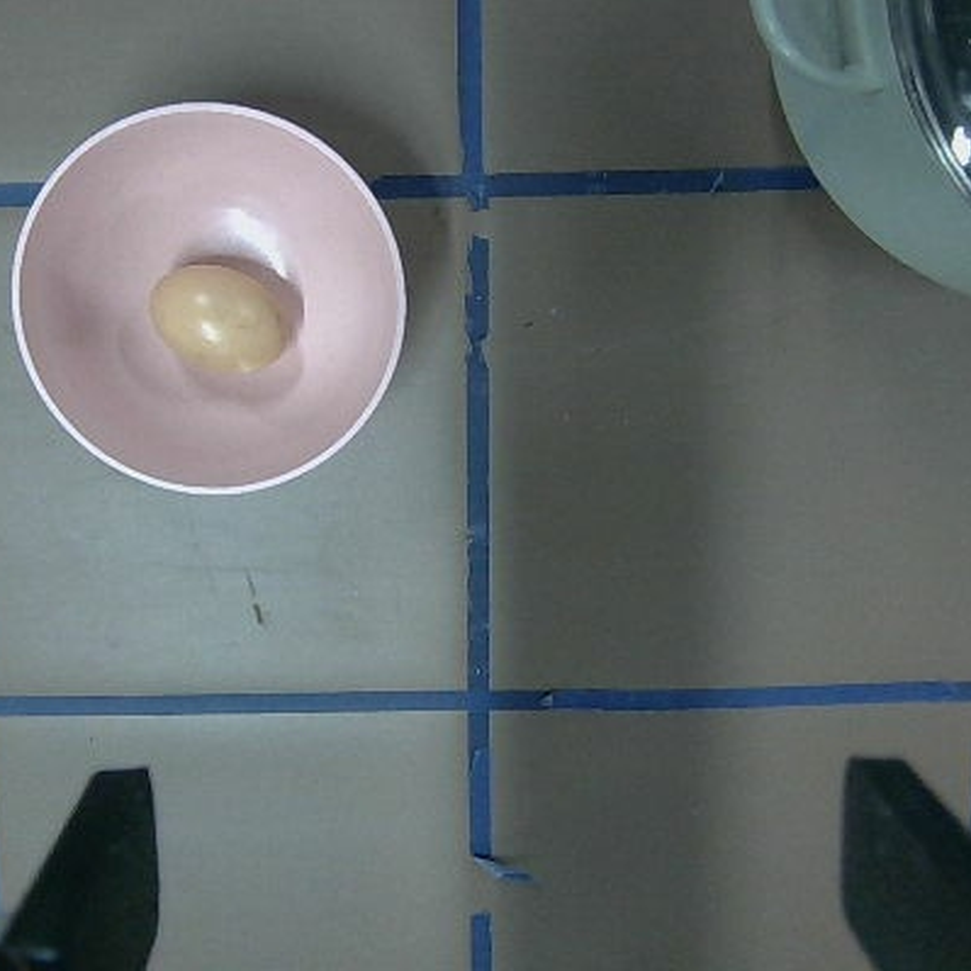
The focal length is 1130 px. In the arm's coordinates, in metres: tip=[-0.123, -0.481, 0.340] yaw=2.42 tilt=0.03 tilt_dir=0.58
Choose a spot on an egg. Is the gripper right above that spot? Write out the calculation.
Egg: at (215, 315)
Where the gripper would land: (441, 413)
Error right in the image: about -0.093 m
Error up in the image: about 0.049 m
Image right, in the arm's axes = (cos(yaw), sin(yaw)) = (cos(2.42), sin(2.42)) = (-0.751, 0.661)
Image up, in the arm's axes = (-sin(yaw), cos(yaw)) = (-0.661, -0.751)
Move = error right * image right + error up * image up = -0.093 * (-0.751, 0.661) + 0.049 * (-0.661, -0.751) = (0.037, -0.098) m
Goal = tip + move = (-0.123, -0.481) + (0.037, -0.098) = (-0.086, -0.579) m
Distance to move = sqrt(0.037^2 + (-0.098)^2) = 0.105 m
Lined up (within 0.02 m)? 0.105 >= 0.02, so no
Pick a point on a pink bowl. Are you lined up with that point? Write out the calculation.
Pink bowl: at (178, 186)
Where the gripper would land: (441, 413)
Error right in the image: about -0.108 m
Error up in the image: about 0.102 m
Image right, in the arm's axes = (cos(yaw), sin(yaw)) = (cos(2.42), sin(2.42)) = (-0.751, 0.661)
Image up, in the arm's axes = (-sin(yaw), cos(yaw)) = (-0.661, -0.751)
Move = error right * image right + error up * image up = -0.108 * (-0.751, 0.661) + 0.102 * (-0.661, -0.751) = (0.014, -0.148) m
Goal = tip + move = (-0.123, -0.481) + (0.014, -0.148) = (-0.109, -0.629) m
Distance to move = sqrt(0.014^2 + (-0.148)^2) = 0.149 m
Lined up (within 0.02 m)? 0.149 >= 0.02, so no
